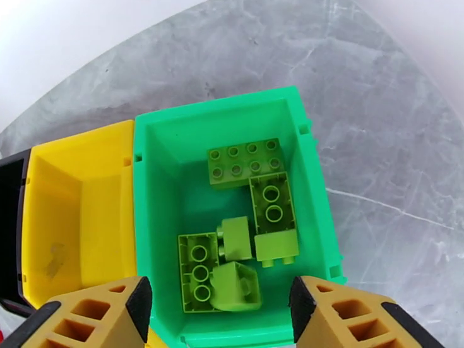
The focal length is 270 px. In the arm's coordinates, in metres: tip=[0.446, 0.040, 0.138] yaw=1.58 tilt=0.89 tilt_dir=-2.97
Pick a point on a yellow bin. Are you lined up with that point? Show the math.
Yellow bin: pixel (79, 204)
Spot straight below the gripper: (247, 278)
Gap right in the picture ≈ -0.178 m
Gap up in the picture ≈ 0.064 m
Picture right, in the arm's axes = (cos(yaw), sin(yaw)) = (cos(1.58), sin(1.58)) = (-0.009, 1.000)
Picture up, in the arm's axes = (-sin(yaw), cos(yaw)) = (-1.000, -0.009)
Move = gap right × picture right + gap up × picture up = -0.178 × (-0.009, 1.000) + 0.064 × (-1.000, -0.009) = (-0.062, -0.179) m
Goal = tip + move = (0.446, 0.040) + (-0.062, -0.179) = (0.384, -0.139) m
Distance to move = √((-0.062)² + (-0.179)²) = 0.189 m
Lined up (within 0.02 m)? 0.189 ≥ 0.02, so no
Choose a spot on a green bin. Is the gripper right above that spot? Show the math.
Green bin: pixel (161, 153)
Spot straight below the gripper: (247, 278)
Gap right in the picture ≈ -0.061 m
Gap up in the picture ≈ 0.093 m
Picture right, in the arm's axes = (cos(yaw), sin(yaw)) = (cos(1.58), sin(1.58)) = (-0.009, 1.000)
Picture up, in the arm's axes = (-sin(yaw), cos(yaw)) = (-1.000, -0.009)
Move = gap right × picture right + gap up × picture up = -0.061 × (-0.009, 1.000) + 0.093 × (-1.000, -0.009) = (-0.092, -0.062) m
Goal = tip + move = (0.446, 0.040) + (-0.092, -0.062) = (0.354, -0.022) m
Distance to move = √((-0.092)² + (-0.062)²) = 0.111 m
Lined up (within 0.02 m)? 0.111 ≥ 0.02, so no
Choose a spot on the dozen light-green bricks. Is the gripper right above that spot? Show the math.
Dozen light-green bricks: pixel (245, 163)
Spot straight below the gripper: (247, 278)
Gap right in the picture ≈ 0.001 m
Gap up in the picture ≈ 0.092 m
Picture right, in the arm's axes = (cos(yaw), sin(yaw)) = (cos(1.58), sin(1.58)) = (-0.009, 1.000)
Picture up, in the arm's axes = (-sin(yaw), cos(yaw)) = (-1.000, -0.009)
Move = gap right × picture right + gap up × picture up = 0.001 × (-0.009, 1.000) + 0.092 × (-1.000, -0.009) = (-0.092, 0.000) m
Goal = tip + move = (0.446, 0.040) + (-0.092, 0.000) = (0.354, 0.040) m
Distance to move = √((-0.092)² + 0.000²) = 0.092 m
Lined up (within 0.02 m)? 0.092 ≥ 0.02, so no
